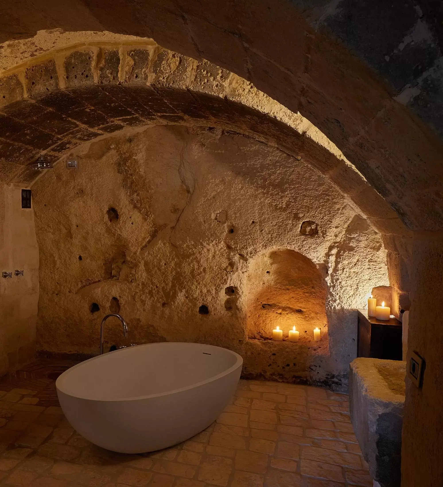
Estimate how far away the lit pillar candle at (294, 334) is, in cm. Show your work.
Edges: (293, 325), (293, 341)
True size ≈ 14.6 cm
Size in the image = 341 − 325 = 16 px
Focal length ≈ 380 px
Depth = focal length × true size / size in the image = 380 × 14.6 / 16 = 346.8 cm
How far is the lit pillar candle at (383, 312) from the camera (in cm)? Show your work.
Edges: (383, 301), (382, 320)
True size ≈ 14.7 cm
Size in the image = √((383 − 382)² + (320 − 301)²) = 19 px
Depth = focal length × true size / size in the image = 380 × 14.7 / 19 = 294.0 cm
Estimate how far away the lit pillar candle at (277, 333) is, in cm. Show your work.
Edges: (277, 325), (277, 340)
True size ≈ 14.0 cm
Size in the image = 340 − 325 = 15 px
Depth = focal length × true size / size in the image = 380 × 14.0 / 15 = 354.7 cm
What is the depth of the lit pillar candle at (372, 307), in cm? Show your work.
Edges: (371, 295), (371, 317)
True size ≈ 17.7 cm
Size in the image = 317 − 295 = 22 px
Depth = focal length × true size / size in the image = 380 × 17.7 / 22 = 305.7 cm
